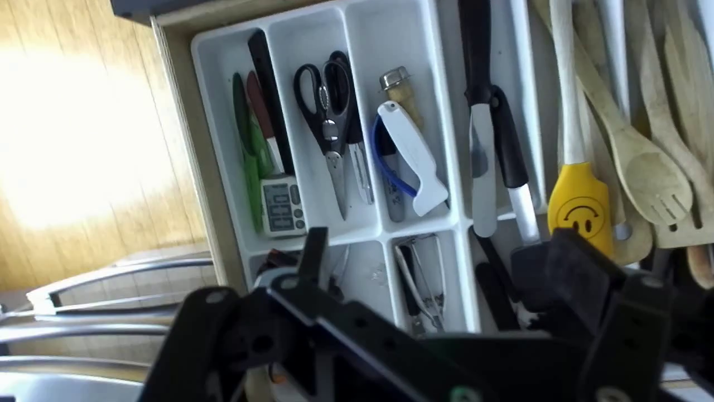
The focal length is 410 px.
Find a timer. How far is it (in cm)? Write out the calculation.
Pixel: (282, 207)
Edge pixels: (278, 174), (285, 236)
Apparent size = √((285 − 278)² + (236 − 174)²) = 62 px
Actual size ≈ 8.4 cm
Depth = focal length × actual size ÷ apparent size = 410 × 8.4 ÷ 62 = 55.5 cm
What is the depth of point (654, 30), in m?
0.429
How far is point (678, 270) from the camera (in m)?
0.485
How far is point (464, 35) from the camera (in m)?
0.461
